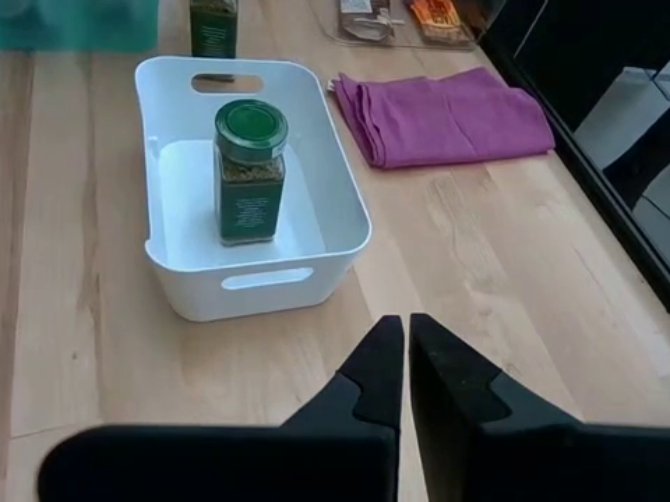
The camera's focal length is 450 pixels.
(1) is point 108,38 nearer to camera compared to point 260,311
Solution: no
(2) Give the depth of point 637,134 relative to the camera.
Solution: approx. 2208 mm
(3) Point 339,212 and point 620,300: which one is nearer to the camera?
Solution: point 339,212
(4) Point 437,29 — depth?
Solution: approx. 600 mm
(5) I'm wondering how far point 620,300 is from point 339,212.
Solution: approx. 288 mm
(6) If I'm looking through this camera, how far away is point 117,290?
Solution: approx. 325 mm
